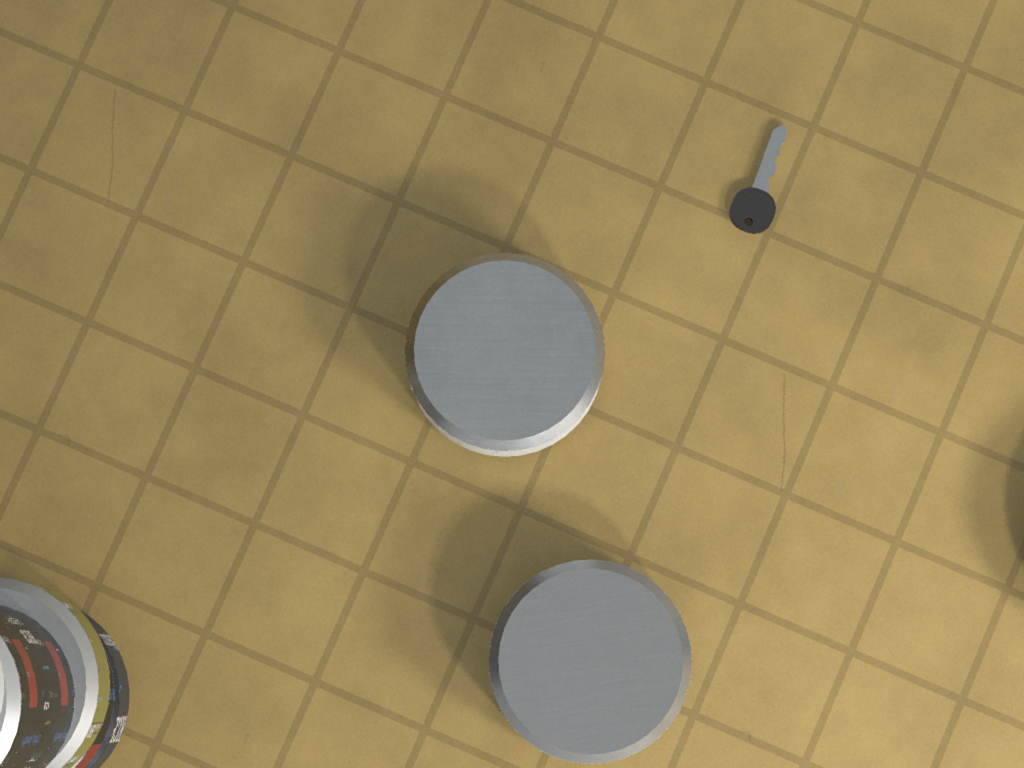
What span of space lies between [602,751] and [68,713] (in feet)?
0.735

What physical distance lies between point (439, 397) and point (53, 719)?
22.3 centimetres

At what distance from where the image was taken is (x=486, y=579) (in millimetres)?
1045

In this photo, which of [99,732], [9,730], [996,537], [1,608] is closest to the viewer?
[9,730]

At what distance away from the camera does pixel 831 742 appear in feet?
3.398

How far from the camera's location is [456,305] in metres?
1.024

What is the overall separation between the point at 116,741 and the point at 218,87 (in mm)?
290

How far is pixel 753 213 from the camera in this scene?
106.0 cm

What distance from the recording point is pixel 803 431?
3.451 ft

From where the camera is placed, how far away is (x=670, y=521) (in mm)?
1047

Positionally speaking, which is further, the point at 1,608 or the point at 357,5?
the point at 357,5

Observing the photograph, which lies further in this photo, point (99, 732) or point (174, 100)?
point (174, 100)

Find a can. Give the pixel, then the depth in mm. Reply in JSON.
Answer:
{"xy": [504, 354], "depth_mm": 1021}

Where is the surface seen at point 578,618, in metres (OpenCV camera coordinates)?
(0.028, 0.098, 1.008)

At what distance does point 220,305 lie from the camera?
106.0 cm

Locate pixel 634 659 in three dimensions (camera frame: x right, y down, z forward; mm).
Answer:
(51, 115, 1005)

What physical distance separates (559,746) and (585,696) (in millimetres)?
23

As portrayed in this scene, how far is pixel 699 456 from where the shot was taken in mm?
1051
